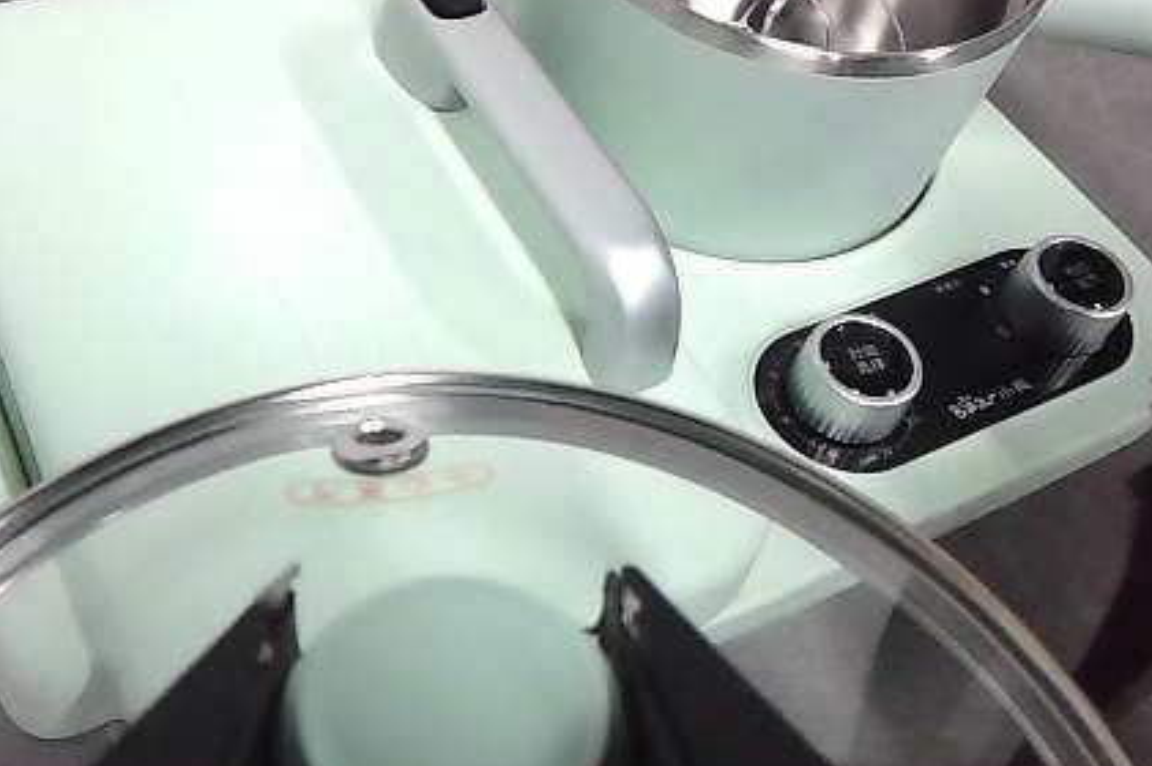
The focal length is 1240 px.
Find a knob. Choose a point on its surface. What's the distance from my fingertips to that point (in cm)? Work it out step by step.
Where the fingertips would meet: pixel (452, 572), depth ~ 13.3 cm
Knob: pixel (855, 376), depth ~ 35.1 cm
Forward = object depth - fingertip depth = 35.1 - 13.3 = 21.8 cm
Right of the fingertips ~ 11.3 cm
Down from the fingertips ~ -1.2 cm
Total distance = sqrt(forward**2 + right**2 + down**2) = sqrt(21.8**2 + 11.3**2 + (-1.2)**2) = 24.6 cm
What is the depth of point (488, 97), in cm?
33.6
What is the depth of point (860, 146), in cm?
35.6
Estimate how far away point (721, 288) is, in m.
0.386
